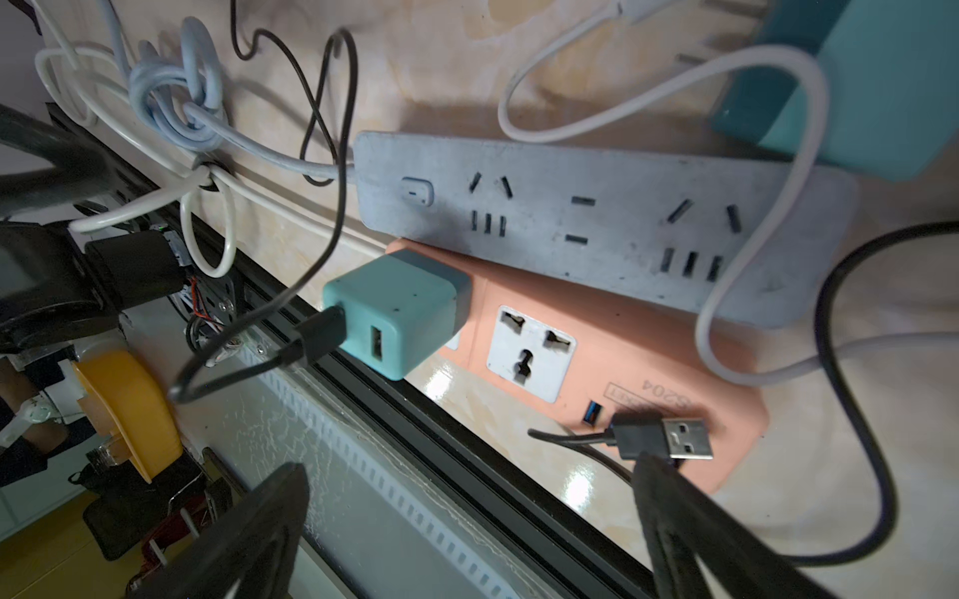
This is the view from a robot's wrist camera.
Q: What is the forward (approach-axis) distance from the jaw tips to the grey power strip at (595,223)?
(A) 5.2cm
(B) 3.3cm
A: A
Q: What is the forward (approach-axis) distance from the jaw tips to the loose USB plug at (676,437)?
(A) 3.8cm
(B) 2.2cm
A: B
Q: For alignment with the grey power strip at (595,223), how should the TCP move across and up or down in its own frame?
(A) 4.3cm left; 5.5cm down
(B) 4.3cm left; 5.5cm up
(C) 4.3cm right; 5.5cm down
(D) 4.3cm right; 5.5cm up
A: D
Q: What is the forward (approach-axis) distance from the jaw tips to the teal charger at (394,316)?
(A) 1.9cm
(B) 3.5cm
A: B
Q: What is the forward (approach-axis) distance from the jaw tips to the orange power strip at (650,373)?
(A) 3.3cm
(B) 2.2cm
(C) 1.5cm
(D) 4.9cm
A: A
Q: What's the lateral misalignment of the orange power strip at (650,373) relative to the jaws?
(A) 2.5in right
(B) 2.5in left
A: A
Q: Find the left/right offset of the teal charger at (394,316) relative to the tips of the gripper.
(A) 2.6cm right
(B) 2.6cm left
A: B
